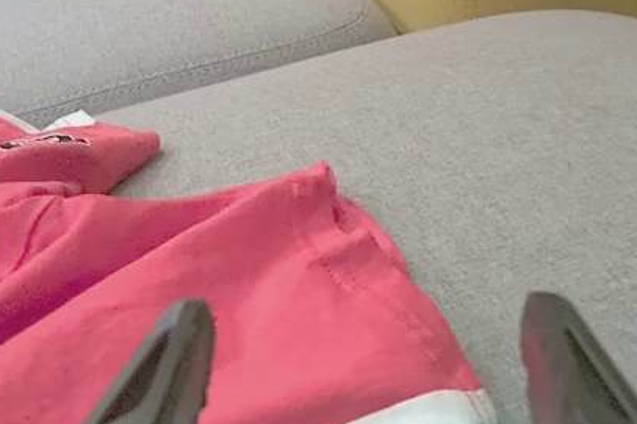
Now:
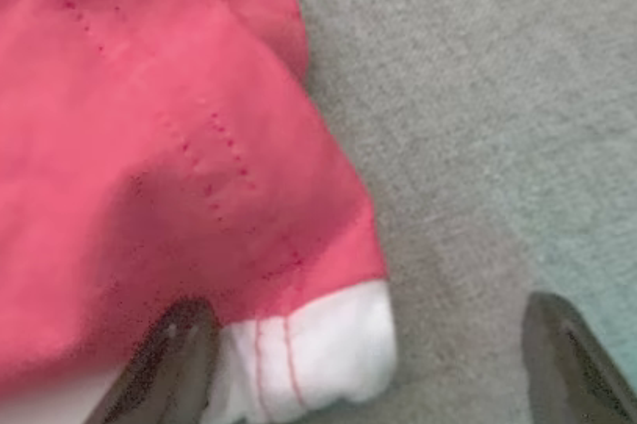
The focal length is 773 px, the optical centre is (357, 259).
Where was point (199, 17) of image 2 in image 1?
[361, 287]
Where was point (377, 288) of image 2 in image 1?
[448, 410]
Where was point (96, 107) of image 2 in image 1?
[316, 328]
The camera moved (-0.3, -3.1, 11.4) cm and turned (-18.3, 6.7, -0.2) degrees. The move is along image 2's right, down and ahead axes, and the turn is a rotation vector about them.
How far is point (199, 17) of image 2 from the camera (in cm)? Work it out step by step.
Same point in image 1: (361, 287)
Lens distortion: small
With the camera's turn undone = (361, 287) rotated by (18.3, -6.7, 0.2) degrees = (268, 33)
Disparity in x = 268 - 199 = 69 px
Pixels from centre = 268 - 357 = -89 px
Depth = (focal length * move right - pixels from centre * move ahead) / disparity = (773 * (-0.3) - (-89) * 11.4) / 69 = (-231.9 - (-1014.6)) / 69 = 782.7 / 69 = 11.3 cm
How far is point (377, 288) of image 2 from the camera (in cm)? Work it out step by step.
Same point in image 1: (448, 410)
Lens distortion: small
With the camera's turn undone = (448, 410) rotated by (18.3, -6.7, 0.2) degrees = (356, 160)
Disparity in y = 160 - 288 = -128 px
Pixels from centre = 160 - 259 = -99 px
Depth = (focal length * move down - pixels from centre * move ahead) / disparity = (773 * (-3.1) - (-99) * 11.4) / (-128) = (-2396.3 - (-1128.6)) / (-128) = -1267.7 / (-128) = 9.9 cm
